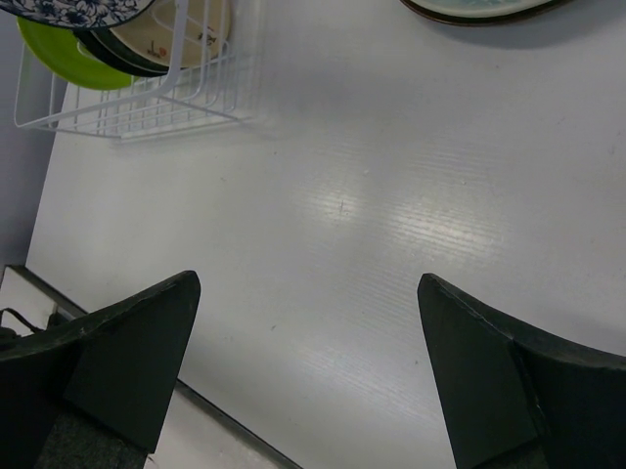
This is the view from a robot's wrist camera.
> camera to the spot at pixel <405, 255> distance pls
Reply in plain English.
The camera is separated from the spot at pixel <405, 255> by 0.323 m.
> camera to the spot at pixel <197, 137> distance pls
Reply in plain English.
The camera is separated from the spot at pixel <197, 137> by 0.476 m.
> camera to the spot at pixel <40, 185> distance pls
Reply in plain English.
The camera is separated from the spot at pixel <40, 185> by 0.697 m.
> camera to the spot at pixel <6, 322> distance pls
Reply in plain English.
The camera is separated from the spot at pixel <6, 322> by 0.671 m.
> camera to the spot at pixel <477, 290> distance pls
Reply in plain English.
The camera is separated from the spot at pixel <477, 290> by 0.291 m.
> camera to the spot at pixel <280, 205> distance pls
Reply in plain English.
The camera is separated from the spot at pixel <280, 205> by 0.397 m.
